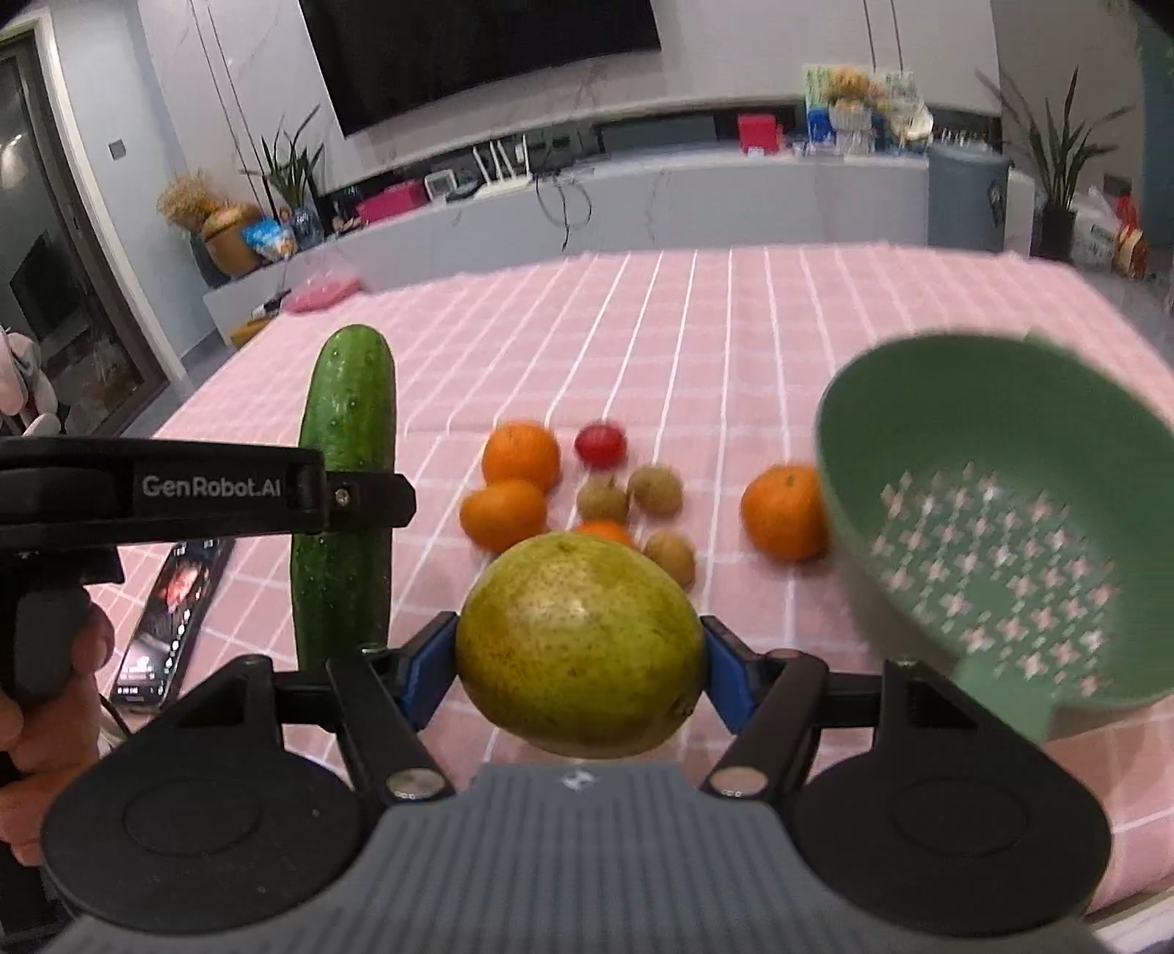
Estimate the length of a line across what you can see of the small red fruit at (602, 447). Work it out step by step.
Physical span ≈ 3.1 cm
Endpoints: (574, 447), (627, 447)
Apparent span = 627 - 574 = 53 px
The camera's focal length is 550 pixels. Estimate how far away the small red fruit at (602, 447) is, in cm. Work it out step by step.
Distance = focal length · physical span / apparent span = 550 · 3.1 / 53 = 32.2 cm
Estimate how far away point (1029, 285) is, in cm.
39.8
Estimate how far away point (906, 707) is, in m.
0.07
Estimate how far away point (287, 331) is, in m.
0.71
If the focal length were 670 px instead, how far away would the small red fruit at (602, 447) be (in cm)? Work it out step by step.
Distance = focal length · physical span / apparent span = 670 · 3.1 / 53 = 39.2 cm
